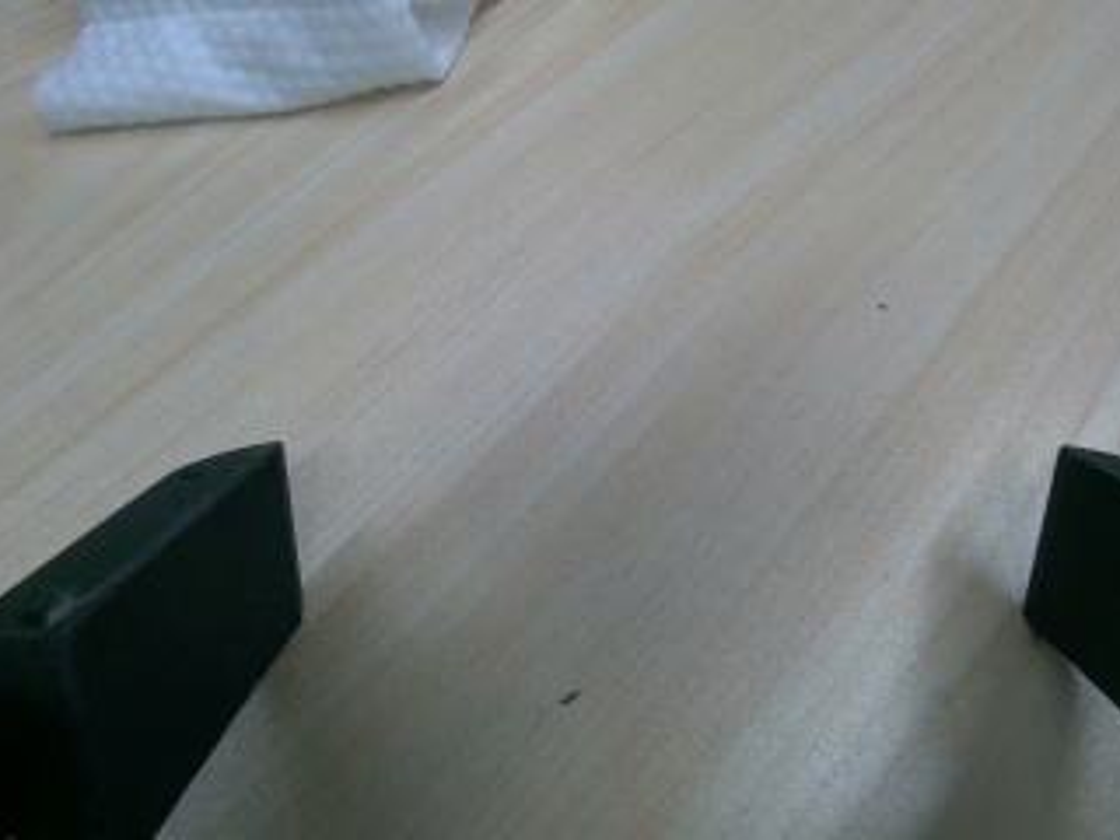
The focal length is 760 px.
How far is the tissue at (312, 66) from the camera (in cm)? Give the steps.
Physical size ~ 6.9 cm
Edges: (54, 66), (453, 66)
Size in the image = 453 - 54 = 399 px
Depth = focal length * physical size / size in the image = 760 * 6.9 / 399 = 13.1 cm
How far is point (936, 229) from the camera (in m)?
0.127
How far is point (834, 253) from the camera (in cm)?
12.5
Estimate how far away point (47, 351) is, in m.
0.115
